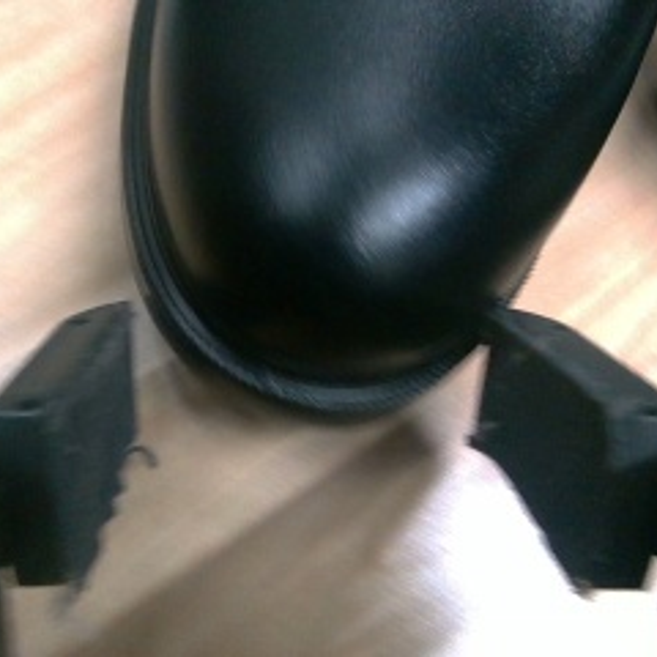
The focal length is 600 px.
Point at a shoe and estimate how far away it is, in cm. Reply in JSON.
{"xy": [365, 135], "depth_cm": 7.8}
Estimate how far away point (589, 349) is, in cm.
7.8
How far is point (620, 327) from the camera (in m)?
0.13
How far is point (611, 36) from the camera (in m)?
0.09
